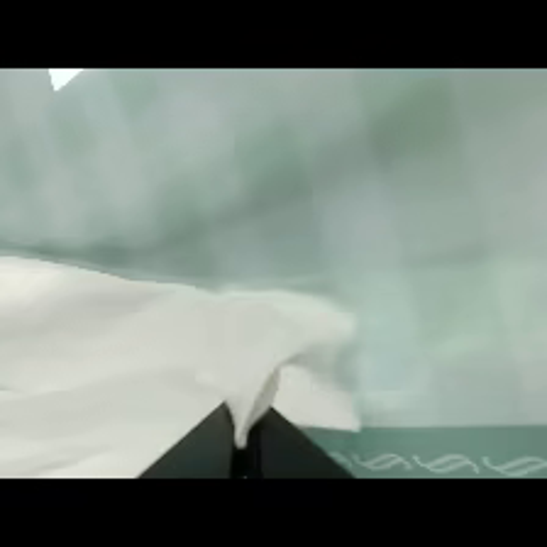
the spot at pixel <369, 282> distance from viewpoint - 11.1 inches
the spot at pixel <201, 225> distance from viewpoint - 13.5 inches
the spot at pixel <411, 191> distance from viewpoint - 9.9 inches
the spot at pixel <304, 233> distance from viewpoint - 11.7 inches
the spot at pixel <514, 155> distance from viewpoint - 8.7 inches
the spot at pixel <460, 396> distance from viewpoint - 10.6 inches
